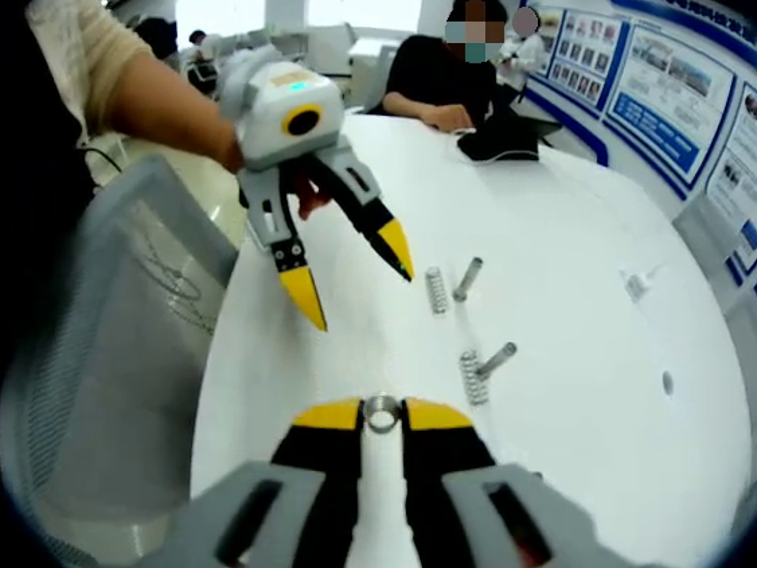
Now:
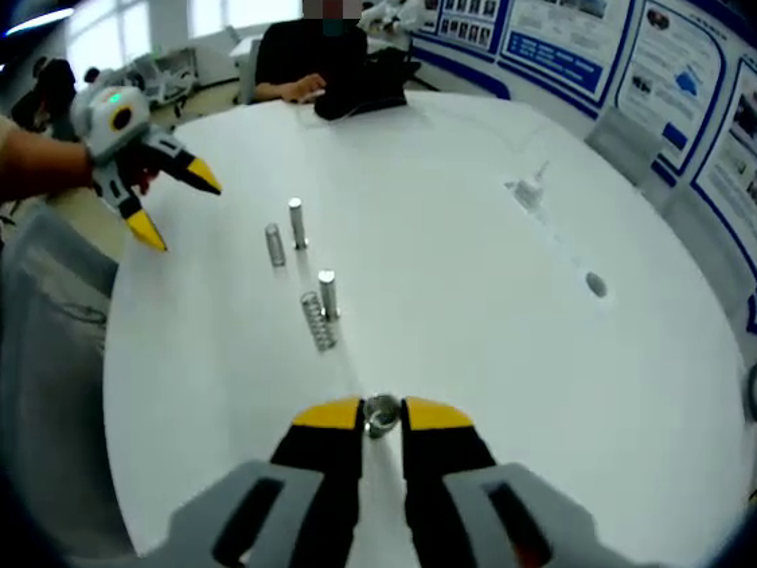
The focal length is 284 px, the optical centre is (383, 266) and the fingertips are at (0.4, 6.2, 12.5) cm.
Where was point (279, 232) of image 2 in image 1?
[440, 275]
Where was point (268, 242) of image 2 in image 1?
[427, 285]
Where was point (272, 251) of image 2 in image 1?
[430, 293]
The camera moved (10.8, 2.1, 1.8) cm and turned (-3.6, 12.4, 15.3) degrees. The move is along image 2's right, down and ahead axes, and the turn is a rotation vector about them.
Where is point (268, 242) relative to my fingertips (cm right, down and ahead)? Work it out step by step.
In image 1: (427, 285)
Lens distortion: too large to triangulate
Depth ≈ 28.3 cm
Right of the camera ≈ -12.3 cm
Down from the camera ≈ -2.5 cm
From the fingertips = (right, down, depth) - fingertips = (-12.3, -2.5, 28.3) - (0.4, 6.2, 12.5) = (-12.7, -8.7, 15.8) cm
Would the fingertips close on that exact spot? no
